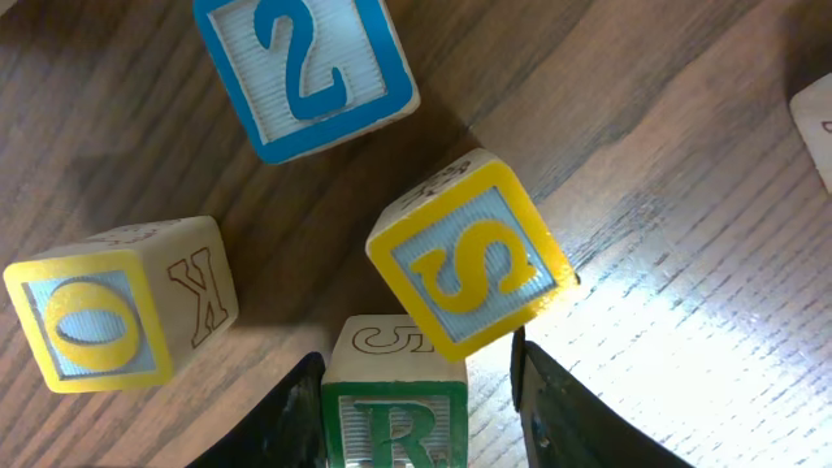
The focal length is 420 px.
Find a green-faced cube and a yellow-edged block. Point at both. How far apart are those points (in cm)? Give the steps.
Green-faced cube: pixel (394, 394), depth ≈ 8.3 cm
Yellow-edged block: pixel (463, 251), depth ≈ 7.6 cm
Difference in the image plane ≈ 3.1 cm
Depth difference = 8.3 − 7.6 = 0.7 cm
Straight-line distance = √(difference in the image plane² + depth difference²) = √(3.1² + 0.7²) = 3.2 cm
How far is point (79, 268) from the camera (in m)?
0.081
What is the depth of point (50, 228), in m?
0.113
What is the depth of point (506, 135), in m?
0.101
